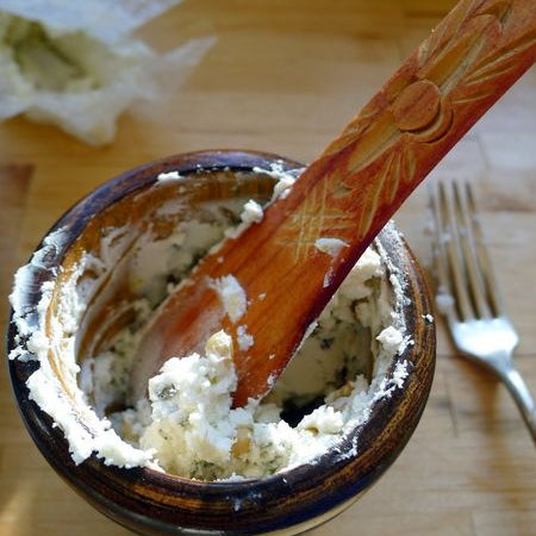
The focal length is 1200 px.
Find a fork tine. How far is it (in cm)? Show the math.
Location: (441, 255)
Opposite edges: (431, 182), (449, 323)
Span in pixels = √((449 − 431)² + (323 − 182)²) = 142 px
Actual span ≈ 4.5 cm
Depth = focal length × actual span ÷ span in pixels = 1200 × 4.5 ÷ 142 = 38.0 cm
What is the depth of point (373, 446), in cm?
28.0
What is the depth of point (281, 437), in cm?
29.5
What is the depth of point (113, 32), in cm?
42.1
